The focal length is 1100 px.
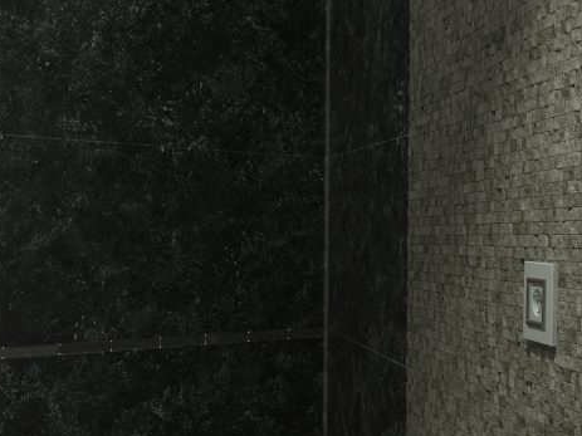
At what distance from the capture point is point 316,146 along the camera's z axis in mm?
3582

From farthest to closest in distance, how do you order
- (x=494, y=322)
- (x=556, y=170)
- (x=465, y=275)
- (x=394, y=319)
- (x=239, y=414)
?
(x=239, y=414) > (x=394, y=319) > (x=465, y=275) > (x=494, y=322) > (x=556, y=170)

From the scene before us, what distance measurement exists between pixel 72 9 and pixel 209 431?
1.25 meters

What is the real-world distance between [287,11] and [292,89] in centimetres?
24

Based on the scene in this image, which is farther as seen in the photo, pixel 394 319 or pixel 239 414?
pixel 239 414

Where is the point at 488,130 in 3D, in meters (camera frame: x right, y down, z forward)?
(0.36, -0.16, 2.01)

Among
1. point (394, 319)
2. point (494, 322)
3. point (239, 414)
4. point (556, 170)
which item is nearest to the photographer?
point (556, 170)

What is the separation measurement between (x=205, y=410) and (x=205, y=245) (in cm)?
49

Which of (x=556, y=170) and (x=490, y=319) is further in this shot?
(x=490, y=319)

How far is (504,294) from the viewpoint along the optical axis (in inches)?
75.0

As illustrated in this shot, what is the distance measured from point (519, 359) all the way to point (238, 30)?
186 cm

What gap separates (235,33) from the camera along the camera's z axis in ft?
11.2

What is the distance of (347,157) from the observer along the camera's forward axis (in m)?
3.30

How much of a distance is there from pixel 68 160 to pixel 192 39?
1.72ft

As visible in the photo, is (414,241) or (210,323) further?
(210,323)

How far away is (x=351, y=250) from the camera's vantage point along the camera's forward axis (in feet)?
10.6

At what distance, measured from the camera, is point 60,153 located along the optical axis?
3.10m

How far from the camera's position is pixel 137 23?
323 cm

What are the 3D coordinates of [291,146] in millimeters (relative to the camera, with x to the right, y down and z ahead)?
(6, -223, 3526)

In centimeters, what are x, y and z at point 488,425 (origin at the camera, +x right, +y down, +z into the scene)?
(36, 38, 198)

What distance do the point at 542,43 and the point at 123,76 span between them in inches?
66.5

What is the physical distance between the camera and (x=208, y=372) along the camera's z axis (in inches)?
132

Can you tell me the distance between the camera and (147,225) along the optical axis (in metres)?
3.24
